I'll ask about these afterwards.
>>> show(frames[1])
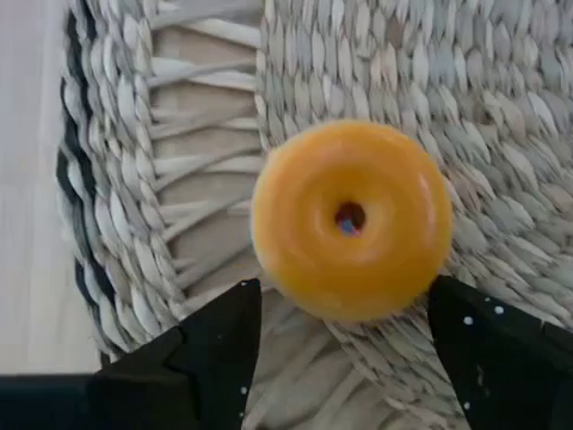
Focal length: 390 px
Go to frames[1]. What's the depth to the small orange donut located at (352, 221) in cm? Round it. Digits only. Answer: 9
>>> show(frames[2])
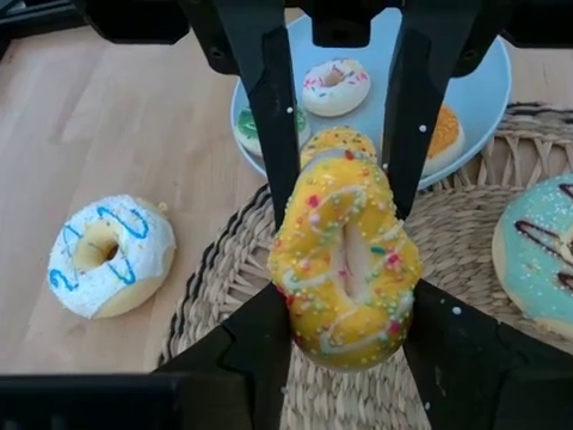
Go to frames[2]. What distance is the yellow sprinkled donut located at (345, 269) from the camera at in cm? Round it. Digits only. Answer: 9
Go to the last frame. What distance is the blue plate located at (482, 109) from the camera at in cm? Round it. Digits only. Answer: 22
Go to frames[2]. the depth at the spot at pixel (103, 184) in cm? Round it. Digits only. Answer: 31
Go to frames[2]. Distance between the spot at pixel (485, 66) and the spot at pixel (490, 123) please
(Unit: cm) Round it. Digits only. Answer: 4
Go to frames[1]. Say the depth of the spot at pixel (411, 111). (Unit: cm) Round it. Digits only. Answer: 11
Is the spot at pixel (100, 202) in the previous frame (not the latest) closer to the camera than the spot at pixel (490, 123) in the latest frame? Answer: Yes
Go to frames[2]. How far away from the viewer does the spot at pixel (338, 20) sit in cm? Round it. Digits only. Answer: 14
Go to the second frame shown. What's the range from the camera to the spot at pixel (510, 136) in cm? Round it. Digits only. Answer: 23
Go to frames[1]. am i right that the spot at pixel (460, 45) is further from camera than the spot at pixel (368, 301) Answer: Yes
